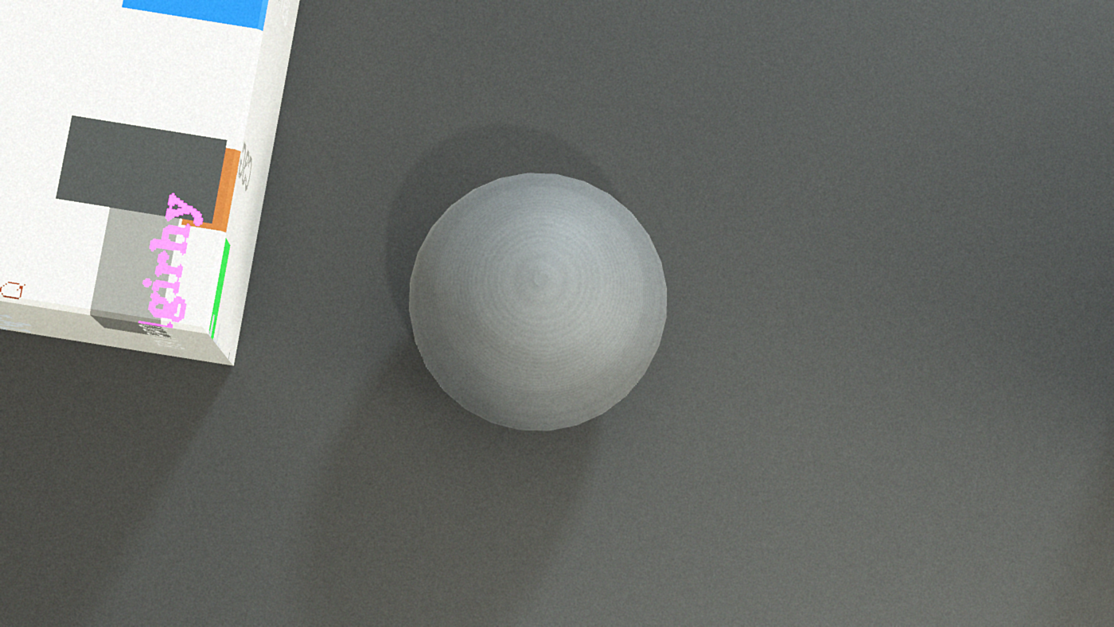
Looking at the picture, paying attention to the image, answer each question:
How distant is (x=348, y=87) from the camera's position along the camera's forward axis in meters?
0.371

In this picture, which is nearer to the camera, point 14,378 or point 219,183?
point 219,183

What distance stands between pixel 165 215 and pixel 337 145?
0.047 m

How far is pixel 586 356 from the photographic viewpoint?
33.0 cm

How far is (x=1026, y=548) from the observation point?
36.3 centimetres

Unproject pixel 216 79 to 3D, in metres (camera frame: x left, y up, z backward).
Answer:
(0.051, 0.035, -0.333)

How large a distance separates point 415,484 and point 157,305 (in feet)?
0.186

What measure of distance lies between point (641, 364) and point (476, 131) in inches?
2.21

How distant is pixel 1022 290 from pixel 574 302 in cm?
8.6

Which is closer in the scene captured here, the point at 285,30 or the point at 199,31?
the point at 199,31

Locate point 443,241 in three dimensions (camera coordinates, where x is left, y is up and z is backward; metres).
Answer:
(0.017, 0.011, -0.335)

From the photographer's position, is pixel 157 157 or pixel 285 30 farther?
pixel 285 30

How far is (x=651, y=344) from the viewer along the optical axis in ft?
1.111

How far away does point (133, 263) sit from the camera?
329 mm

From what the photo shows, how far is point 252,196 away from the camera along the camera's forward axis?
35.3 cm

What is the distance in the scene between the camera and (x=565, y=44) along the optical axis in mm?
374

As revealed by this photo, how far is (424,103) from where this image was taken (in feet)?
1.218

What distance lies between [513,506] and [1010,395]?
83 millimetres

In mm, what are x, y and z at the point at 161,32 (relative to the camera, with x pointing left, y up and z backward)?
(59, 42, -334)

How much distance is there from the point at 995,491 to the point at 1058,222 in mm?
46

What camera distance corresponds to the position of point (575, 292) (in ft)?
1.073
